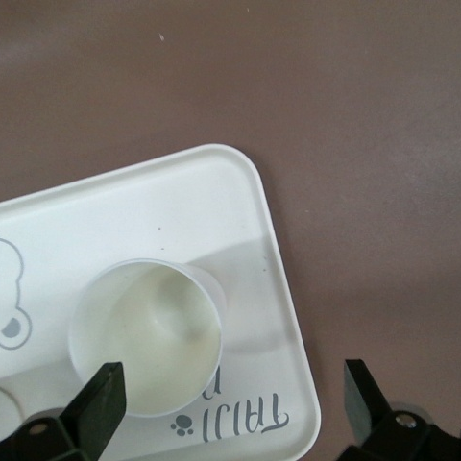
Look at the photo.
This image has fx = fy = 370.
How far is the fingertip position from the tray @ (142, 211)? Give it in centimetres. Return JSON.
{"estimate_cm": 14.4}

